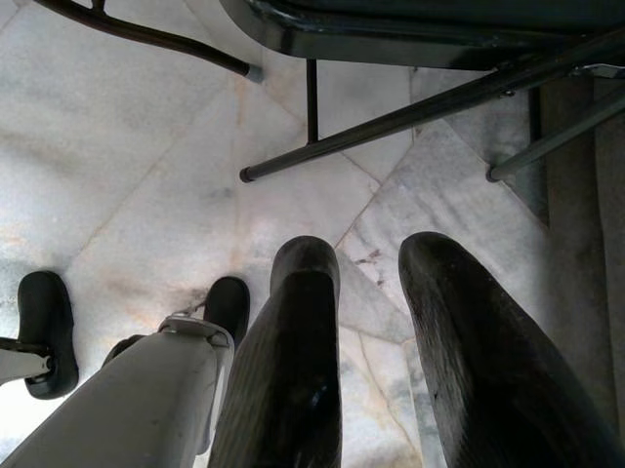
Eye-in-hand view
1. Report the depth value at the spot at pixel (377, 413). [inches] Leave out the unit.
26.8
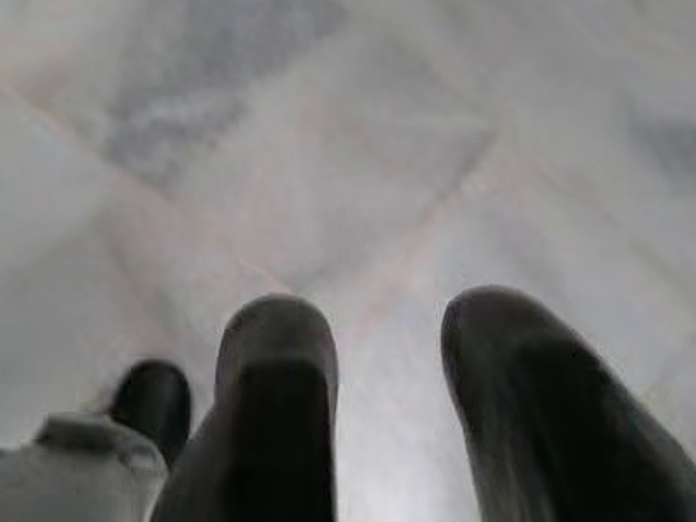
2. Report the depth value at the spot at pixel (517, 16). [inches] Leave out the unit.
27.5
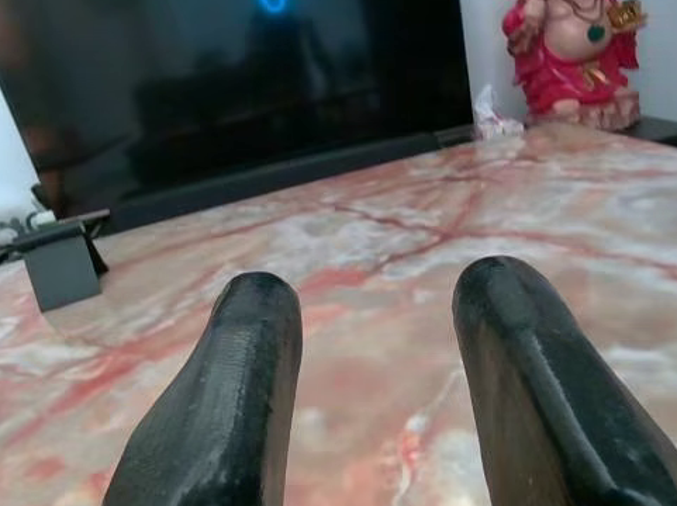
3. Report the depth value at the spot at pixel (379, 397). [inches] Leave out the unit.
13.2
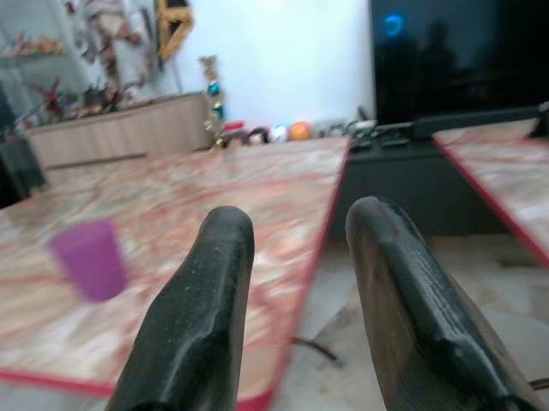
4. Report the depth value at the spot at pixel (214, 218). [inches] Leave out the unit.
3.8
